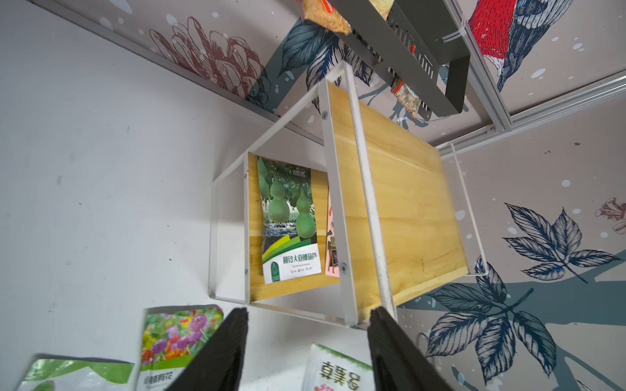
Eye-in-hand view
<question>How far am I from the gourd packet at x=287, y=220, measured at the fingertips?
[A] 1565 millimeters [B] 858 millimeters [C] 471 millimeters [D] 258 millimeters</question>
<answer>D</answer>
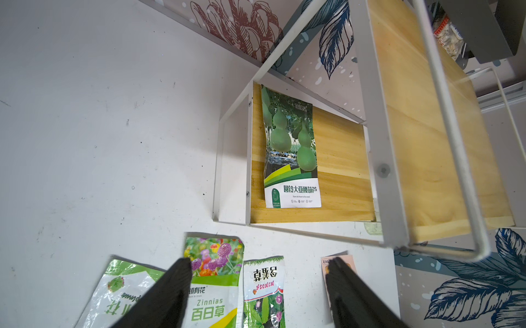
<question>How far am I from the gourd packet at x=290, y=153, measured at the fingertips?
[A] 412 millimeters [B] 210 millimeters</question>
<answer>B</answer>
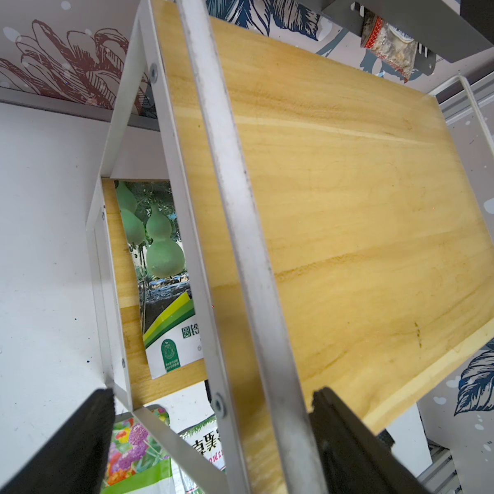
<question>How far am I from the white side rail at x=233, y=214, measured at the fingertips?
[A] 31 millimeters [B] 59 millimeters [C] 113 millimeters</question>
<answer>B</answer>
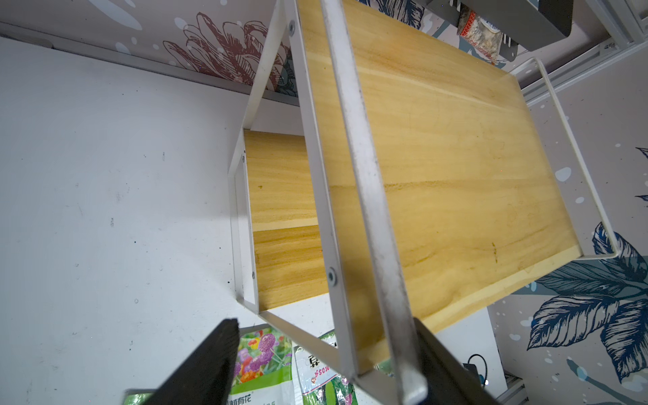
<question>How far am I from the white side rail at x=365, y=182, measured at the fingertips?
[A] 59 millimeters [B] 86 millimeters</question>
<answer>A</answer>
